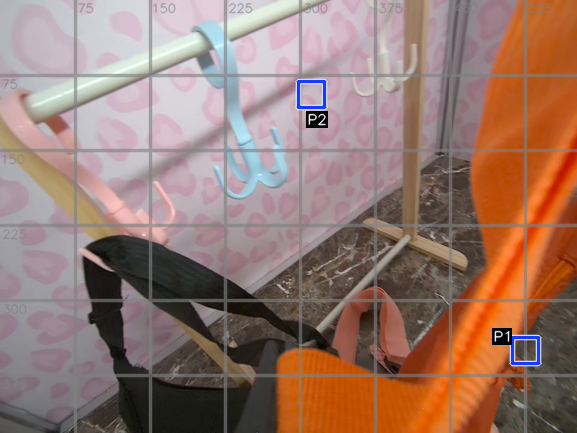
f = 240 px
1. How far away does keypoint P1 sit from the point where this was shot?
roughly 0.370 metres
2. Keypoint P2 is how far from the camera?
roughly 0.503 metres
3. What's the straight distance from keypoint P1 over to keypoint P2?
roughly 0.534 metres
